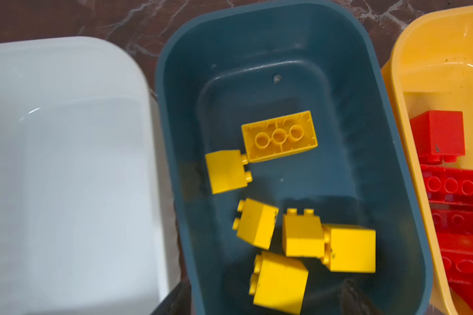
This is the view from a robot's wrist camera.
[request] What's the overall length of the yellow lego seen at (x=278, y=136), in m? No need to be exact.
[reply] 0.06
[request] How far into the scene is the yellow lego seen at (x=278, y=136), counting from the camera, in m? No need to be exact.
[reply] 0.21
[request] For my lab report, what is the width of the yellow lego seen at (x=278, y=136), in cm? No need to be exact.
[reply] 3
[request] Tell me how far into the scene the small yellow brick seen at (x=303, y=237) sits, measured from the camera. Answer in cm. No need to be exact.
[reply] 19
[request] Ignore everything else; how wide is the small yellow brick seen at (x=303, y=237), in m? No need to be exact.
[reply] 0.03
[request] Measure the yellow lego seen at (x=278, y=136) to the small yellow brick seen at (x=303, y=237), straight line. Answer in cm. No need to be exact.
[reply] 8
